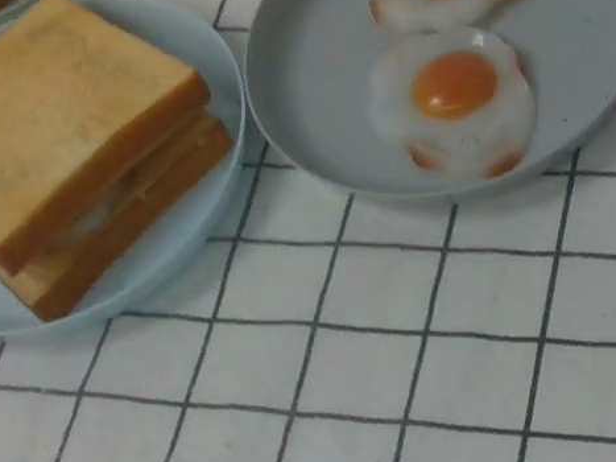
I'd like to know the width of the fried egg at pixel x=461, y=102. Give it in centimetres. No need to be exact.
7
